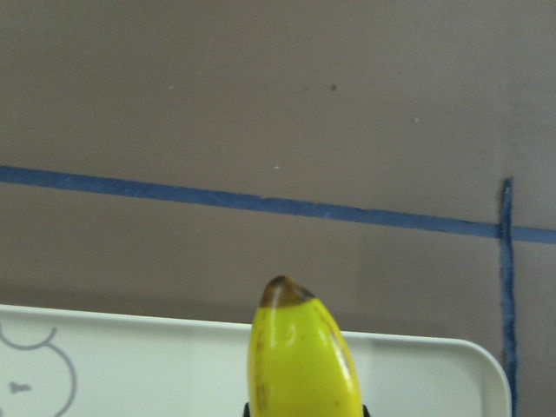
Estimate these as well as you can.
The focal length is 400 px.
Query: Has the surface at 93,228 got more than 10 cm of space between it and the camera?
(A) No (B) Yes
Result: (B)
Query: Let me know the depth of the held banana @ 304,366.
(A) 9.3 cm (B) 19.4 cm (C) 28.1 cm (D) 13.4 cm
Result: (D)
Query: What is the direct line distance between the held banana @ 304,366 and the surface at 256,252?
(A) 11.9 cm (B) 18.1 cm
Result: (A)
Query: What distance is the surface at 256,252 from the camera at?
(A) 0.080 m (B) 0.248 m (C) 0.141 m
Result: (B)
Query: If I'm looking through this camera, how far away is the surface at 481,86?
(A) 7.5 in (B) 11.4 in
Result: (B)
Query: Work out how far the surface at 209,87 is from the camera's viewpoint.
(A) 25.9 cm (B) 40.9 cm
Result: (A)
